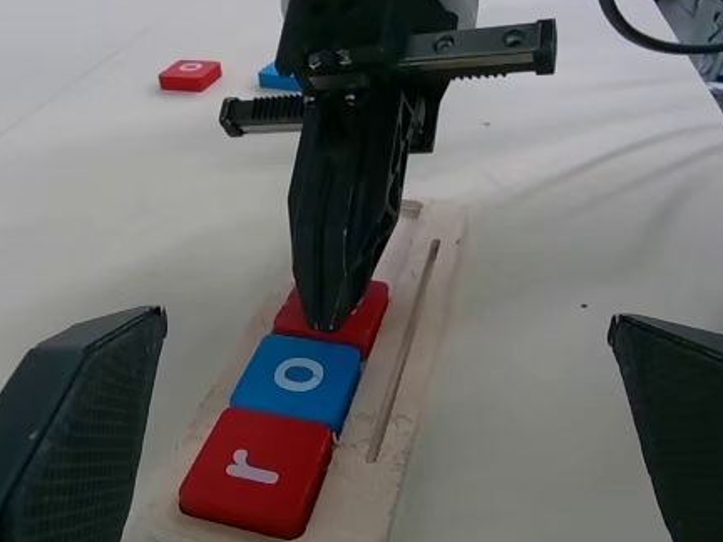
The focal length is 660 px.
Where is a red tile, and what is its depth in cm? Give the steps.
Position in the image: (255, 474)
Edges: (199, 455), (318, 486)
Span in the image = sqrt((318 - 199)^2 + (486 - 455)^2) = 123 px
True span: about 3.0 cm
Distance from the camera = focal length * true span / span in the image = 660 * 3.0 / 123 = 16.1 cm
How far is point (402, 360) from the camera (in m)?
0.185
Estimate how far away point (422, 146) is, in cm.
22.7
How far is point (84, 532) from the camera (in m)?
0.070
